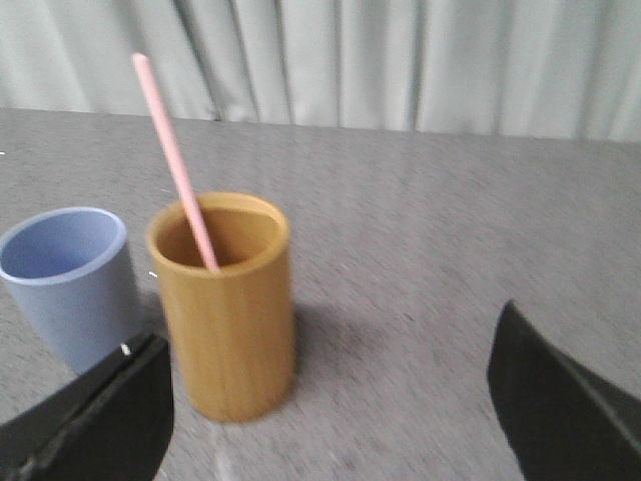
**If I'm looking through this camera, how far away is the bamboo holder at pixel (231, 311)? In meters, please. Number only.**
0.274

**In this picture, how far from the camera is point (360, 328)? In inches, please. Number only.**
15.8

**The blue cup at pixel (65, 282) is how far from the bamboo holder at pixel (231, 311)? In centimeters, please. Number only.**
10.4

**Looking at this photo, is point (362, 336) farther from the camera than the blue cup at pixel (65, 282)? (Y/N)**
Y

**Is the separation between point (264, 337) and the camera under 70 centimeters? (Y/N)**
Y

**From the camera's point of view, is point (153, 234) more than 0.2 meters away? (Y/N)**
Y

